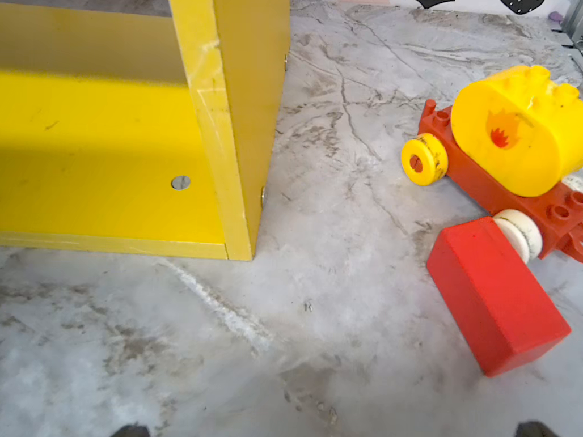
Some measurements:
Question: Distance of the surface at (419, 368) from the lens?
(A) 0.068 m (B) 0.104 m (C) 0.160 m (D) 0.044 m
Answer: C

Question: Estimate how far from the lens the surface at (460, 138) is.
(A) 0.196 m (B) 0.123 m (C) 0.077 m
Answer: A

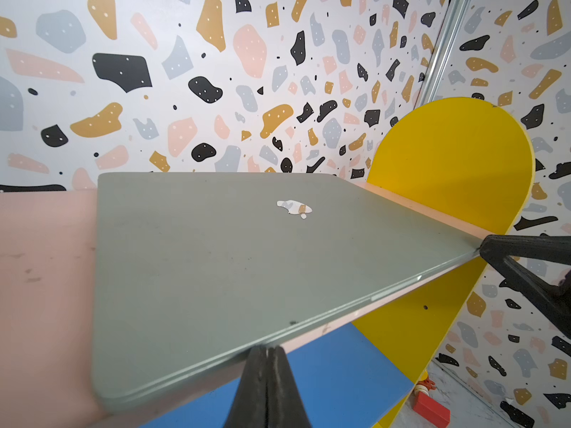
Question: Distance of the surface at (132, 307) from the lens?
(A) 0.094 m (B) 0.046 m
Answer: A

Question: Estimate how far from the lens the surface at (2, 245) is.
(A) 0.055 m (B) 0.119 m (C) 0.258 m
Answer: B

